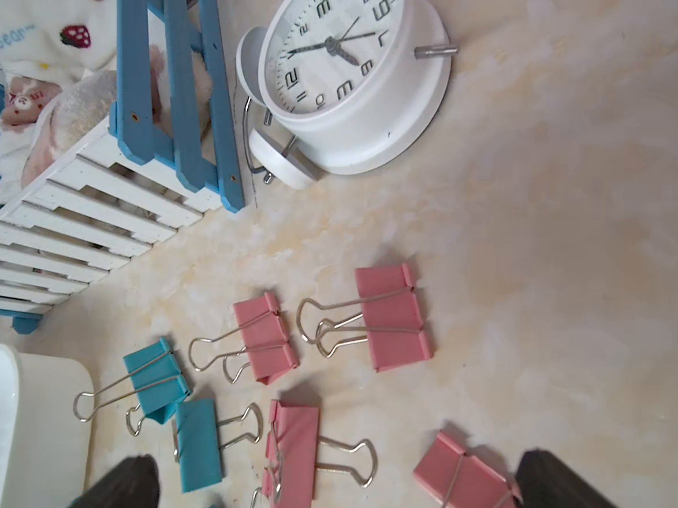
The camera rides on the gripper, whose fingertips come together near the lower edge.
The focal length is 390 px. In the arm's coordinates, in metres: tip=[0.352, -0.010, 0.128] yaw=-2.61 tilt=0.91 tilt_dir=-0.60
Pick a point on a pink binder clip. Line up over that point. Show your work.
Pink binder clip: pixel (395, 338)
Spot straight below the gripper: (442, 449)
Error right in the picture ≈ -0.020 m
Error up in the picture ≈ 0.050 m
Picture right, in the arm's axes = (cos(yaw), sin(yaw)) = (cos(-2.61), sin(-2.61)) = (-0.862, -0.507)
Picture up, in the arm's axes = (-sin(yaw), cos(yaw)) = (0.507, -0.862)
Move = error right * picture right + error up * picture up = -0.020 * (-0.862, -0.507) + 0.050 * (0.507, -0.862) = (0.043, -0.033) m
Goal = tip + move = (0.352, -0.010) + (0.043, -0.033) = (0.395, -0.043) m
Length of the move = sqrt(0.043^2 + (-0.033)^2) = 0.054 m
Lined up before the move (within 0.02 m)? 0.054 >= 0.02, so no
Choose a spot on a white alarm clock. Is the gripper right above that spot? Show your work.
White alarm clock: pixel (353, 86)
Spot straight below the gripper: (442, 449)
Error right in the picture ≈ -0.023 m
Error up in the picture ≈ 0.174 m
Picture right, in the arm's axes = (cos(yaw), sin(yaw)) = (cos(-2.61), sin(-2.61)) = (-0.862, -0.507)
Picture up, in the arm's axes = (-sin(yaw), cos(yaw)) = (0.507, -0.862)
Move = error right * picture right + error up * picture up = -0.023 * (-0.862, -0.507) + 0.174 * (0.507, -0.862) = (0.108, -0.138) m
Goal = tip + move = (0.352, -0.010) + (0.108, -0.138) = (0.460, -0.148) m
Length of the move = sqrt(0.108^2 + (-0.138)^2) = 0.175 m
Lined up (within 0.02 m)? 0.175 >= 0.02, so no
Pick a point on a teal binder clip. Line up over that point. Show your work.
Teal binder clip: pixel (195, 422)
Spot straight below the gripper: (442, 449)
Error right in the picture ≈ -0.159 m
Error up in the picture ≈ 0.008 m
Picture right, in the arm's axes = (cos(yaw), sin(yaw)) = (cos(-2.61), sin(-2.61)) = (-0.862, -0.507)
Picture up, in the arm's axes = (-sin(yaw), cos(yaw)) = (0.507, -0.862)
Move = error right * picture right + error up * picture up = -0.159 * (-0.862, -0.507) + 0.008 * (0.507, -0.862) = (0.141, 0.074) m
Goal = tip + move = (0.352, -0.010) + (0.141, 0.074) = (0.493, 0.064) m
Length of the move = sqrt(0.141^2 + 0.074^2) = 0.159 m
Lined up before the move (within 0.02 m)? 0.159 >= 0.02, so no
